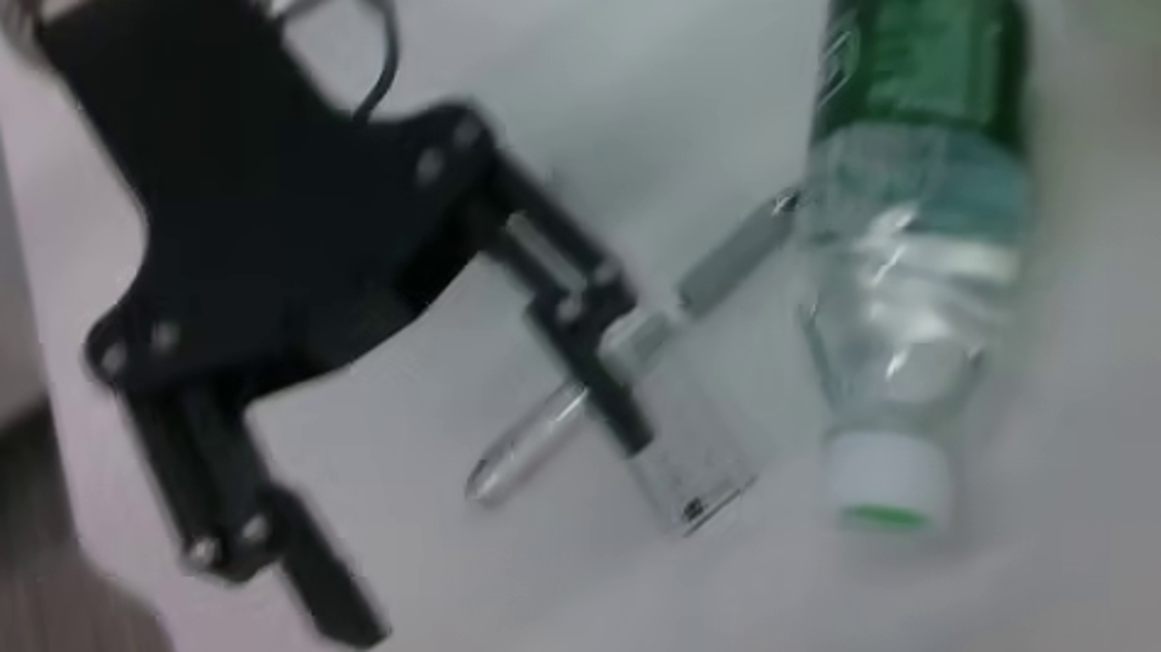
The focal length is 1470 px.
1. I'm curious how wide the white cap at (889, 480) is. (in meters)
0.030 m
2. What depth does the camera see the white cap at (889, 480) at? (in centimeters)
34.0 cm
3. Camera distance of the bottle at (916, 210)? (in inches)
14.2 in
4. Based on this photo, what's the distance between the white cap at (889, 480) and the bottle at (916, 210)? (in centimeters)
6.6 cm
